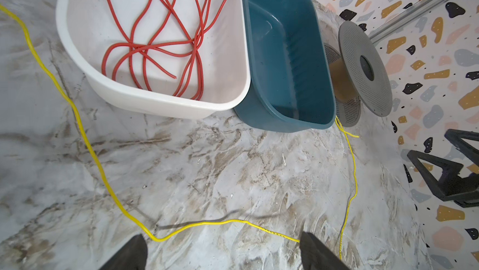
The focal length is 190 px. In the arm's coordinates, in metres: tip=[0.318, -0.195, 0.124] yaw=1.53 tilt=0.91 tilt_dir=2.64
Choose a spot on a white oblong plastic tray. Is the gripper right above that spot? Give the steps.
White oblong plastic tray: pixel (228, 75)
Spot straight below the gripper: (165, 228)
Offset right in the picture ≈ 0.050 m
Offset up in the picture ≈ 0.161 m
Picture right, in the arm's axes = (cos(yaw), sin(yaw)) = (cos(1.53), sin(1.53)) = (0.041, 0.999)
Picture up, in the arm's axes = (-sin(yaw), cos(yaw)) = (-0.999, 0.041)
Move = offset right * picture right + offset up * picture up = 0.050 * (0.041, 0.999) + 0.161 * (-0.999, 0.041) = (-0.159, 0.057) m
Goal = tip + move = (0.318, -0.195) + (-0.159, 0.057) = (0.159, -0.138) m
Length of the move = sqrt((-0.159)^2 + 0.057^2) = 0.169 m
Lined up (within 0.02 m)? 0.169 >= 0.02, so no
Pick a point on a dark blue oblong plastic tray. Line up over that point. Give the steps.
Dark blue oblong plastic tray: pixel (289, 102)
Spot straight below the gripper: (165, 228)
Offset right in the picture ≈ 0.194 m
Offset up in the picture ≈ 0.179 m
Picture right, in the arm's axes = (cos(yaw), sin(yaw)) = (cos(1.53), sin(1.53)) = (0.041, 0.999)
Picture up, in the arm's axes = (-sin(yaw), cos(yaw)) = (-0.999, 0.041)
Move = offset right * picture right + offset up * picture up = 0.194 * (0.041, 0.999) + 0.179 * (-0.999, 0.041) = (-0.171, 0.201) m
Goal = tip + move = (0.318, -0.195) + (-0.171, 0.201) = (0.147, 0.006) m
Length of the move = sqrt((-0.171)^2 + 0.201^2) = 0.264 m
Lined up before the move (within 0.02 m)? 0.264 >= 0.02, so no
